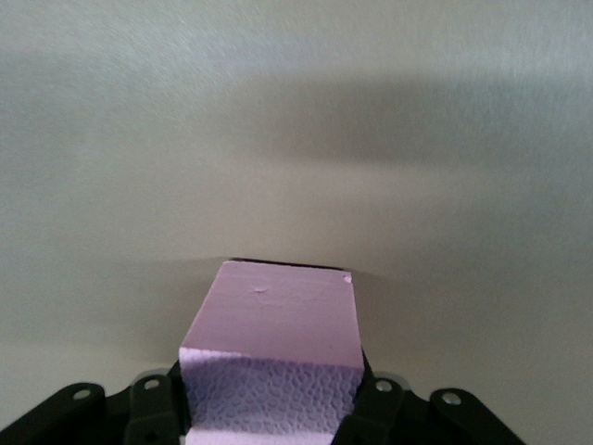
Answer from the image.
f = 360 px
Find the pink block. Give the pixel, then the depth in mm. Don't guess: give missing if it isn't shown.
x=273, y=352, 121mm
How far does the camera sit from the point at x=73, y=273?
180mm
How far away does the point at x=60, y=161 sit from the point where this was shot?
158mm
